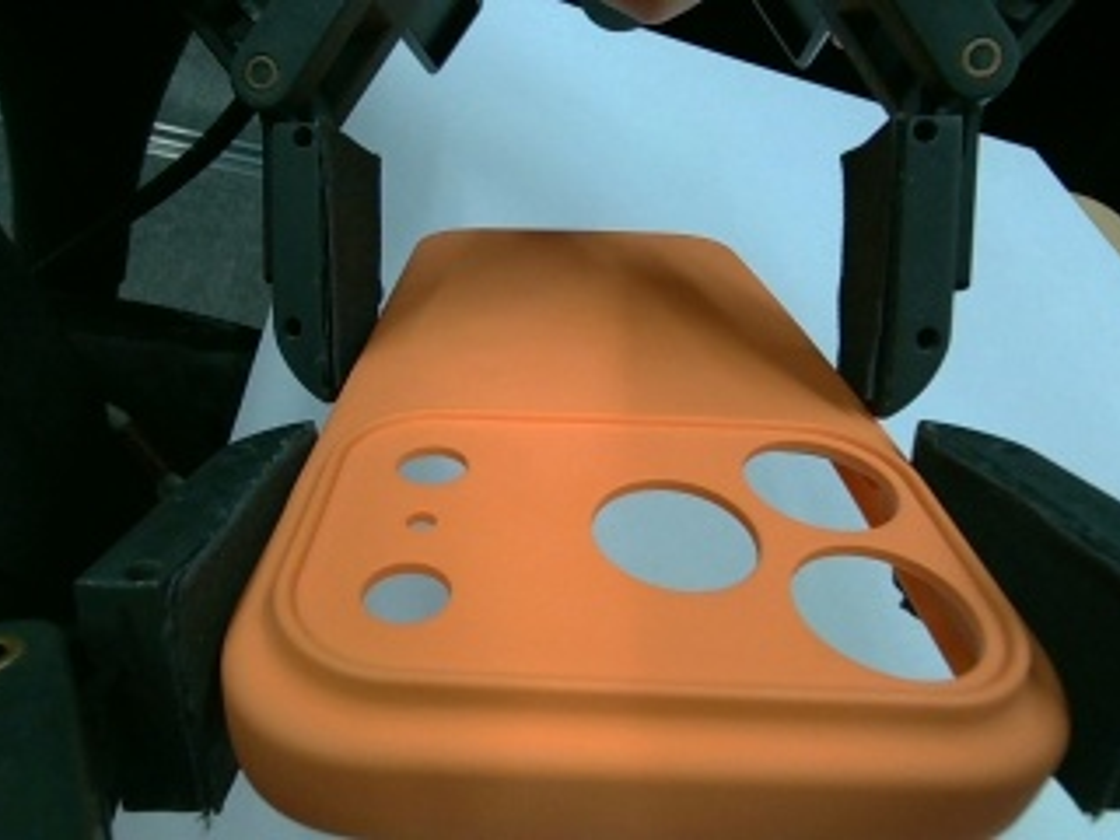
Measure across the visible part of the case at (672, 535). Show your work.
Actual span ≈ 6.4 cm
Opposite edges: (278, 535), (957, 535)
Span in the image = 957 - 278 = 679 px
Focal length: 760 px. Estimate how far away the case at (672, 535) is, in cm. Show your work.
Distance from the camera = focal length × actual span / span in the image = 760 × 6.4 / 679 = 7.2 cm
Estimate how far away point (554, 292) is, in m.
0.132
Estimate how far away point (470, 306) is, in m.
0.122
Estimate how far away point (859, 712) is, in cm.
5.6
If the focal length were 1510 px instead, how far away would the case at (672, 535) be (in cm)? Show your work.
Distance from the camera = focal length × actual span / span in the image = 1510 × 6.4 / 679 = 14.2 cm
